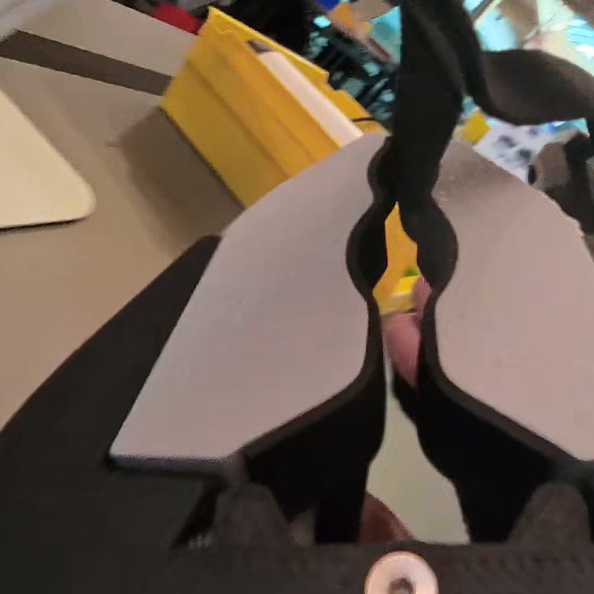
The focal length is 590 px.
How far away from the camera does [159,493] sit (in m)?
0.069

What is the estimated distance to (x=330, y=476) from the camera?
0.253 feet

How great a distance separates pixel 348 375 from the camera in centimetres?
7.5

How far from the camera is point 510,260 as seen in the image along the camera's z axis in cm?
8.5

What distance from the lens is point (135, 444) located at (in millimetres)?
73
